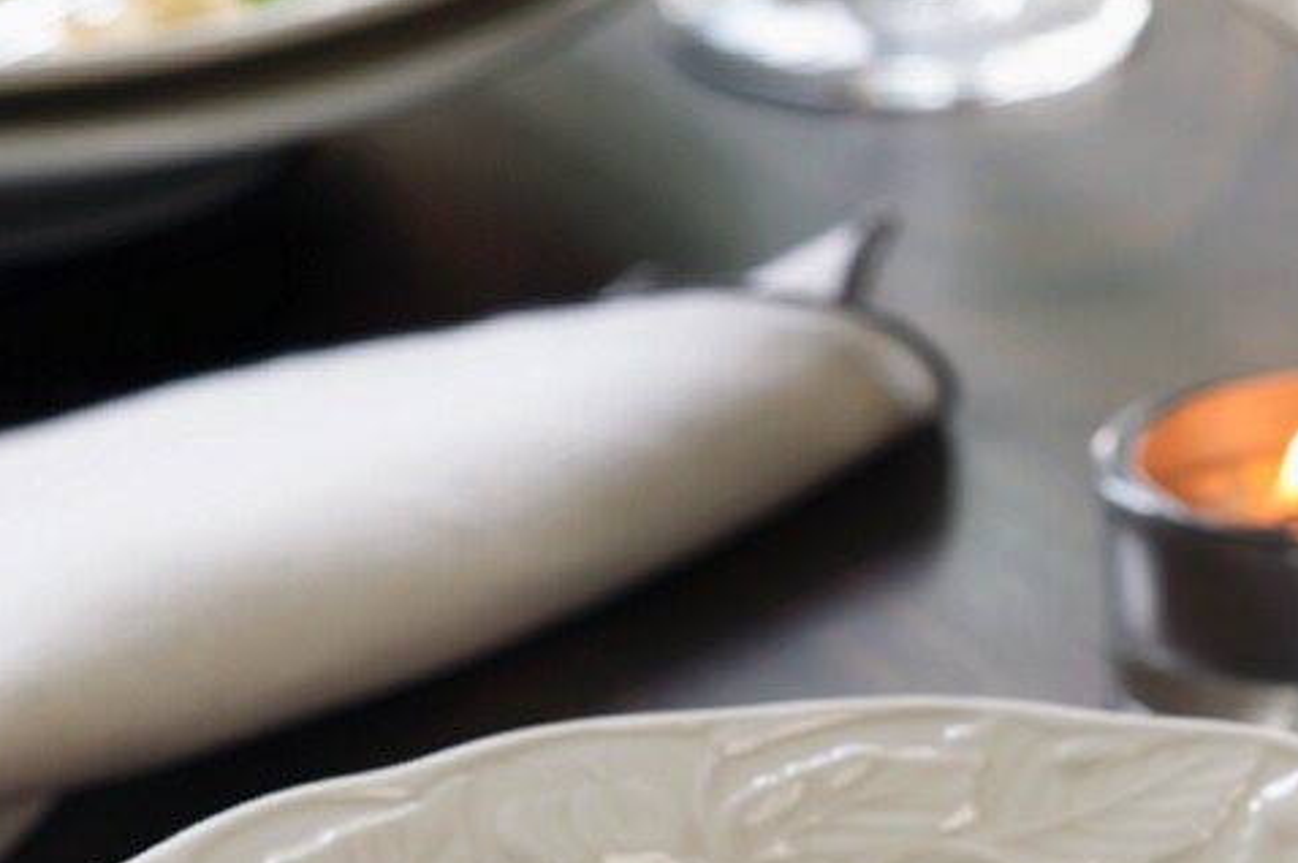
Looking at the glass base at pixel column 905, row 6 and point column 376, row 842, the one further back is the glass base at pixel column 905, row 6.
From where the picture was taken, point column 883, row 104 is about 31.9 inches away.
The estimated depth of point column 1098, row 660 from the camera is 26.3 inches.
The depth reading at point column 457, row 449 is 26.5 inches.
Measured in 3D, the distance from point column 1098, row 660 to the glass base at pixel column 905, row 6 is 7.7 inches.
